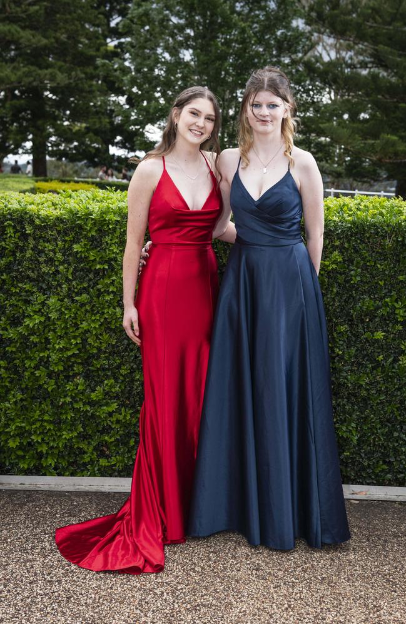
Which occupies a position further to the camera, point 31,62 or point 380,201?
point 31,62

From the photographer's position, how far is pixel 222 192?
3.27m

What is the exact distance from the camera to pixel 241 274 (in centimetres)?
317

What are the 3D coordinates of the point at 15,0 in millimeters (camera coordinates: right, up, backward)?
(-6792, 11263, -21253)

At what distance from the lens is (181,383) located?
3.31 m

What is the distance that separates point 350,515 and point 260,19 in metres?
17.8

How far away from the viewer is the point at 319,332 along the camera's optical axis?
127 inches

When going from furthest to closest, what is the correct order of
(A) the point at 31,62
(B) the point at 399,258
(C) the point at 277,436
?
(A) the point at 31,62 → (B) the point at 399,258 → (C) the point at 277,436

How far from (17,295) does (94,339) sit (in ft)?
1.94

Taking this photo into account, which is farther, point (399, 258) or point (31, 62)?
point (31, 62)

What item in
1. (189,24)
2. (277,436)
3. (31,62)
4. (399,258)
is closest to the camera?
(277,436)

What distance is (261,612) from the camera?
271 centimetres

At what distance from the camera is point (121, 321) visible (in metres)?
3.84

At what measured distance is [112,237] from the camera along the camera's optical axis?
3.75m

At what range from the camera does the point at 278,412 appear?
311 cm

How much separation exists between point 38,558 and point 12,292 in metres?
1.67

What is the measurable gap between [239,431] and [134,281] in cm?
102

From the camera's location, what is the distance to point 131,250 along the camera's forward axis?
322cm

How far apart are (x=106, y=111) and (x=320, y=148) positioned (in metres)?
11.4

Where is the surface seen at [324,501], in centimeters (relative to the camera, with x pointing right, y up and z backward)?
(67, -104, -321)

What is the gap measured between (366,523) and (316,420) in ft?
2.85

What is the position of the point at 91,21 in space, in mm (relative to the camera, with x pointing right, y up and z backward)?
(-4380, 11367, -22971)

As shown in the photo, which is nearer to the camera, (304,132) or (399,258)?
(399,258)
